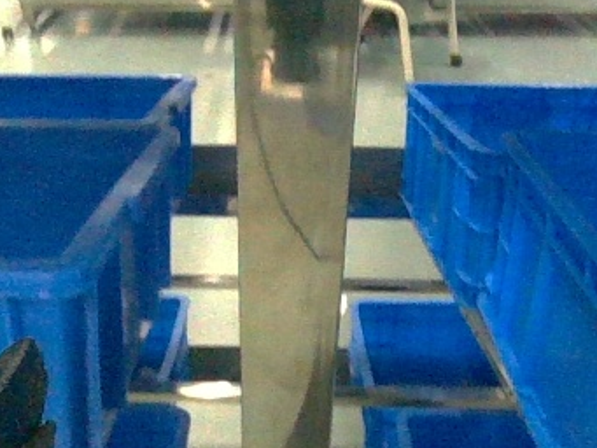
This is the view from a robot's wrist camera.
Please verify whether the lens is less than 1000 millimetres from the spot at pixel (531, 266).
yes
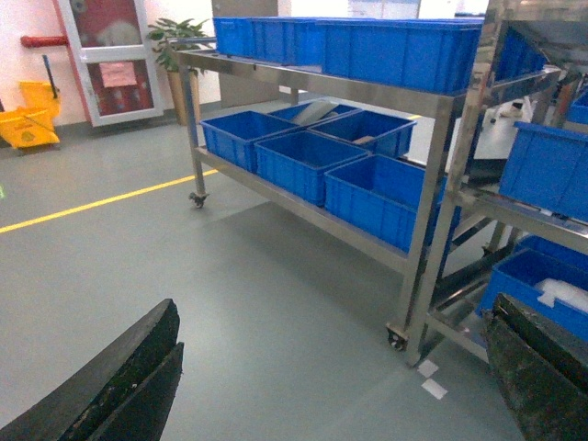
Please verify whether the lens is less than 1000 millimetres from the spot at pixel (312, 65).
no
